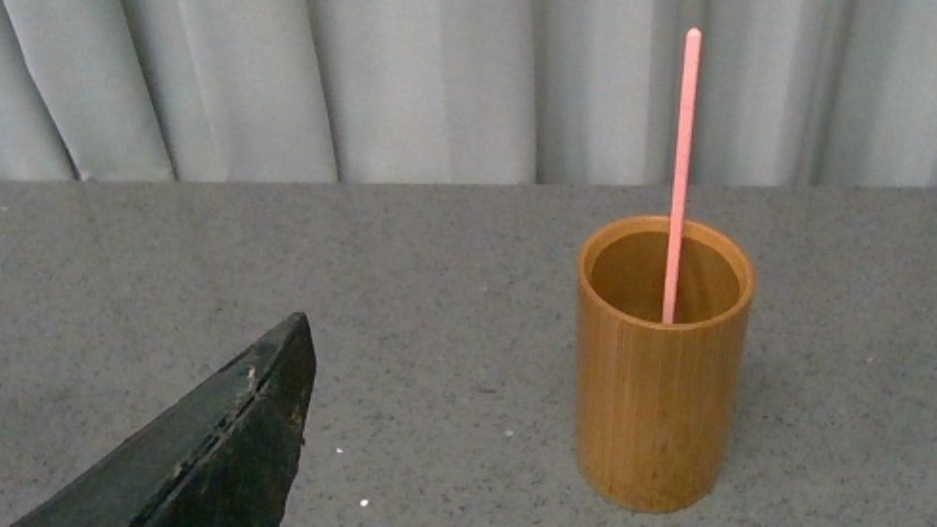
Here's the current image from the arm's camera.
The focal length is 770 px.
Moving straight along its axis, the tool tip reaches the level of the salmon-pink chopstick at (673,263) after 226mm.
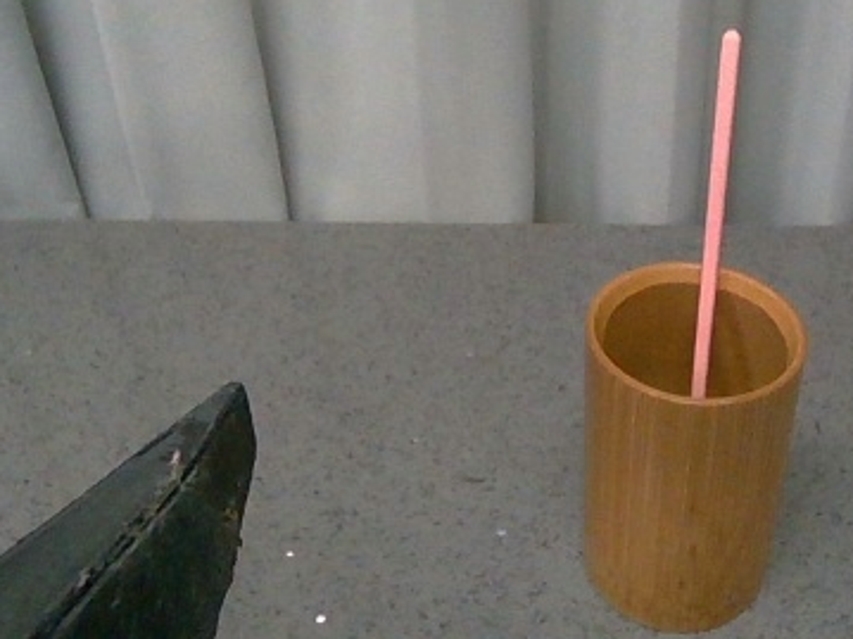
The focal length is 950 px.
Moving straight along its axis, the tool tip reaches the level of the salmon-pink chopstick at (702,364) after 217mm.
